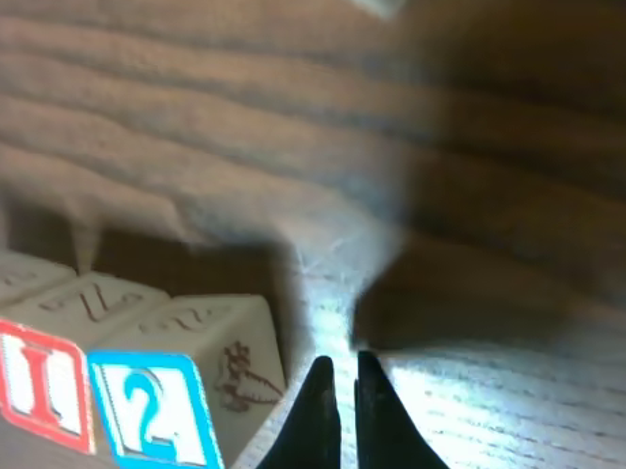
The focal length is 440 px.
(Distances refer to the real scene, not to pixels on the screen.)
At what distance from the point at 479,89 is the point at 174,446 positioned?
9.4 cm

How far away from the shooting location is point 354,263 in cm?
10.0

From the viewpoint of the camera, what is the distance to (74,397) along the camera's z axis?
0.101 metres

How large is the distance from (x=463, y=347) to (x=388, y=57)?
6.3 centimetres

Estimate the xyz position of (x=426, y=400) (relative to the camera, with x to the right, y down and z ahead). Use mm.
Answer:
(27, 39, 102)

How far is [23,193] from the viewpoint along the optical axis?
0.134m

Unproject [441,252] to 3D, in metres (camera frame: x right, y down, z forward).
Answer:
(0.027, 0.004, 0.092)

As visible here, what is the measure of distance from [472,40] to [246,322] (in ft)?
0.247

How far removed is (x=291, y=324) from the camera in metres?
0.111

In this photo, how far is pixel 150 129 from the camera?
11.2 cm

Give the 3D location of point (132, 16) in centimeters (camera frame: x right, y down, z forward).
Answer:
(-4.3, -5.2, 10.5)

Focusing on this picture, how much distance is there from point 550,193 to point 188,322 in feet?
0.264

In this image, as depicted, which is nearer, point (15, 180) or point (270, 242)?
point (270, 242)

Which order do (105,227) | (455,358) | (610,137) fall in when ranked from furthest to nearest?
(105,227), (455,358), (610,137)

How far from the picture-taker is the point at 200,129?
10.6cm

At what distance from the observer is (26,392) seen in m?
0.108

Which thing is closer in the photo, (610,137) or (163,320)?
(610,137)

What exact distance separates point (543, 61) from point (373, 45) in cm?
3.2

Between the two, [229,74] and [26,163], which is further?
[26,163]

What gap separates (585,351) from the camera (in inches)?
3.39

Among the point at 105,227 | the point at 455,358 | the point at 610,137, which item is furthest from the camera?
the point at 105,227

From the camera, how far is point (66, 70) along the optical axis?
11.7cm

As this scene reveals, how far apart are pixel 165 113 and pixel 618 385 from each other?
0.382ft
